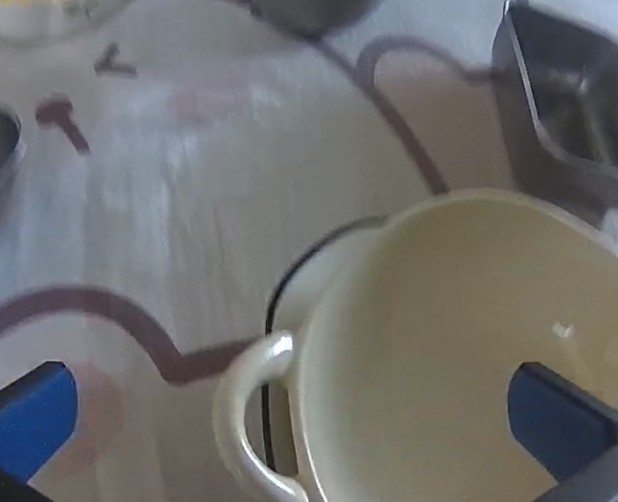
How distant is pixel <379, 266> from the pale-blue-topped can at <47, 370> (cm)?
Not in this picture
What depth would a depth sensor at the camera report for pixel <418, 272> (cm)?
25.1 cm
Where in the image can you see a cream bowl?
<477, 348>
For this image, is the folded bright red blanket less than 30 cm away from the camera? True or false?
No folded bright red blanket in this image
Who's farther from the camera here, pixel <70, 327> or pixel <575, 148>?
Pixel <575, 148>
